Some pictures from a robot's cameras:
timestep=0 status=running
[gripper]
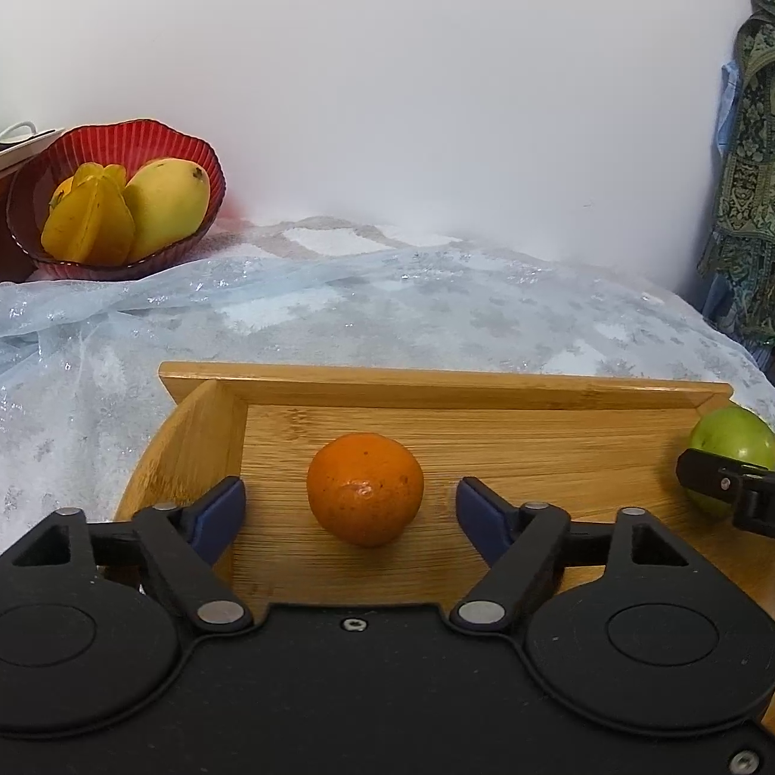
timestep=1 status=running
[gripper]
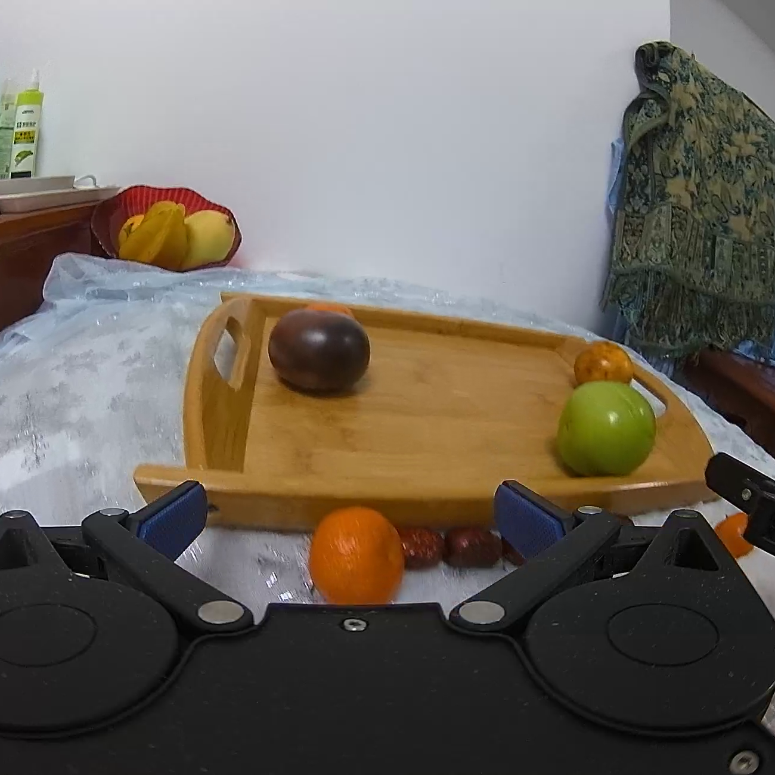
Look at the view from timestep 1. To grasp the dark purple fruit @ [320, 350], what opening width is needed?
Just about 0.062 metres.
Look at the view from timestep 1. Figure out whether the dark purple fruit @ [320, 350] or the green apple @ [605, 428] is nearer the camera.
The nearer one is the green apple.
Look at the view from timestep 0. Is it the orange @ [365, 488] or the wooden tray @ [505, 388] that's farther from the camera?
My answer is the wooden tray.
